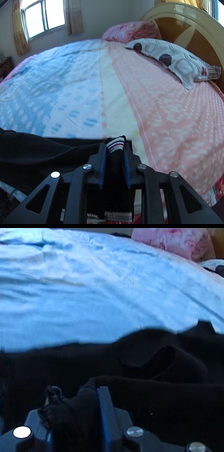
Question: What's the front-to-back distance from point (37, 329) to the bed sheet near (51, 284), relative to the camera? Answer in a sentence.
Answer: The gap is 0.134 m.

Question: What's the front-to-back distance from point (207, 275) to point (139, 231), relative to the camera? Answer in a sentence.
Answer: The gap is 0.504 m.

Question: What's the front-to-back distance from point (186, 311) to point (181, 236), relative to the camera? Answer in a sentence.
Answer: The gap is 0.856 m.

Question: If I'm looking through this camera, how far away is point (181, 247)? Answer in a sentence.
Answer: It's roughly 1.286 m from the lens.

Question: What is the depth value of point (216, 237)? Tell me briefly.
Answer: Looks like 1.404 m.

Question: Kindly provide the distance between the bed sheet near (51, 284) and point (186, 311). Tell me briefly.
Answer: Close to 0.300 m.

